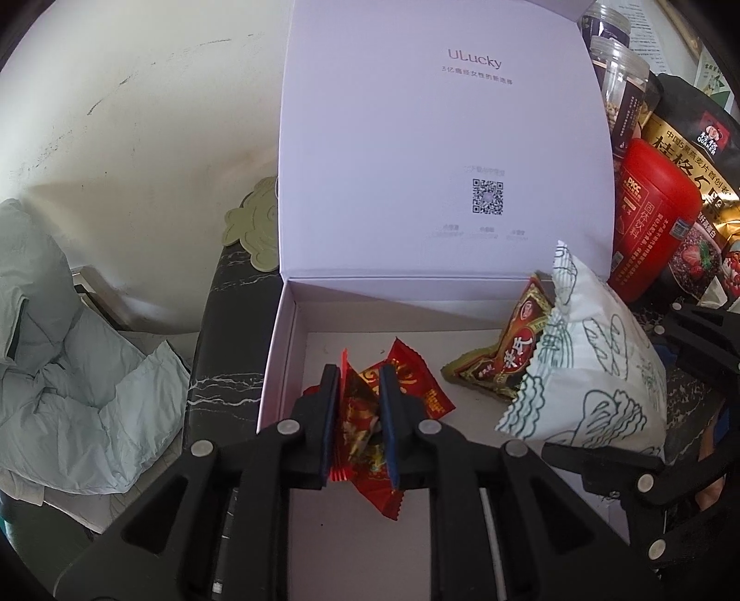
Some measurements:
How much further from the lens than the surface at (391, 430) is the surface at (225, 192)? 25.6 cm.
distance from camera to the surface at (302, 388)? 16.7 cm.
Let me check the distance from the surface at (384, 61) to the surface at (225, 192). 29.3 cm.
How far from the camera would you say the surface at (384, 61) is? 11.8 cm.
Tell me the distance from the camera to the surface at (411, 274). 15.0 cm.
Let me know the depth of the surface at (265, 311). 20.9 cm.
